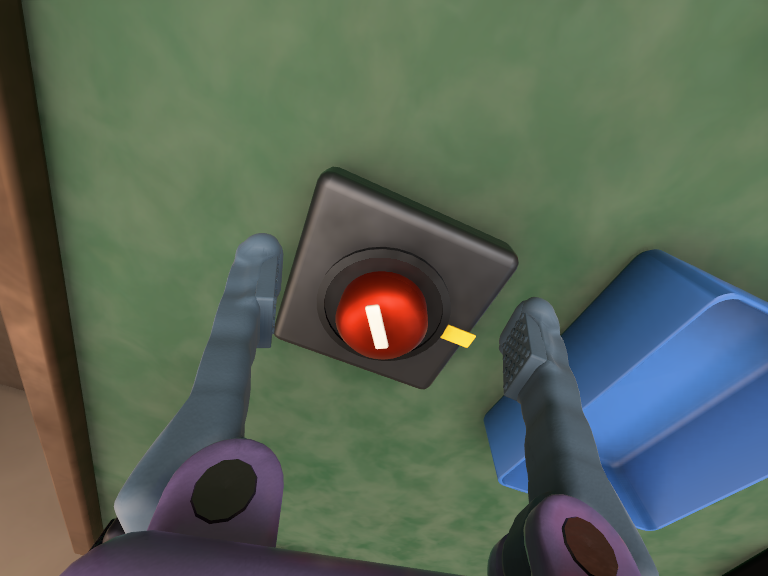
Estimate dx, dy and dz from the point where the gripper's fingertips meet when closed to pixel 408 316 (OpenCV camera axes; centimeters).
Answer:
(0.7, 1.4, 3.5)

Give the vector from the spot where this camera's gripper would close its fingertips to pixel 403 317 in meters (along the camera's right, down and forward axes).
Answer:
(0.004, 0.014, 0.034)

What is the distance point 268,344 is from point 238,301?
0.067 ft

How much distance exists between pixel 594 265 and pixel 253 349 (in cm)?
22.0

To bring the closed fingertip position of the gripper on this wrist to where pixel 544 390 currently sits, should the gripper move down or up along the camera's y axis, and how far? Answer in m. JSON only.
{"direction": "down", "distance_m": 0.030}

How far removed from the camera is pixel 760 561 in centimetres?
38.1

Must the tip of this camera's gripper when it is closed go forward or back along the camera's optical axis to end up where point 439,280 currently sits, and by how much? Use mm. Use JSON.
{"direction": "forward", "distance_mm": 45}

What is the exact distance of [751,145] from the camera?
16.7cm

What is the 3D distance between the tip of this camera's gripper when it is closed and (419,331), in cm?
4.9

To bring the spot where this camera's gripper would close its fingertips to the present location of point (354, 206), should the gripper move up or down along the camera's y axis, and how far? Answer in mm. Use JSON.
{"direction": "up", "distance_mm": 47}

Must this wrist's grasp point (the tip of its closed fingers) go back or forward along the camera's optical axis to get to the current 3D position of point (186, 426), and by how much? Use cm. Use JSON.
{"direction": "back", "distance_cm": 7.8}

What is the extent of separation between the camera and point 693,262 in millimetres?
203

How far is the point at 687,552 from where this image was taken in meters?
0.402

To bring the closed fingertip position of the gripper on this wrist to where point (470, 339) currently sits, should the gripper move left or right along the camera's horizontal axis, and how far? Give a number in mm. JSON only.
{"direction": "right", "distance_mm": 52}

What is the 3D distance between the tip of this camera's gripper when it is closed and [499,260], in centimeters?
7.8

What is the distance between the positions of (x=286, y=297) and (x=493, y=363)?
0.583ft

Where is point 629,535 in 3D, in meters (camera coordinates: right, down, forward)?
(0.049, 0.049, 0.060)

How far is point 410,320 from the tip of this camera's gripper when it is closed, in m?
0.040

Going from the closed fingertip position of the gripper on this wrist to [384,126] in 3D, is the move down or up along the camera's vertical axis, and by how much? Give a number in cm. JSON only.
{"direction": "up", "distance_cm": 9.5}

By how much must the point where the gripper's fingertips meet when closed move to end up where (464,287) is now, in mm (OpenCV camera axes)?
(44, -2, 54)
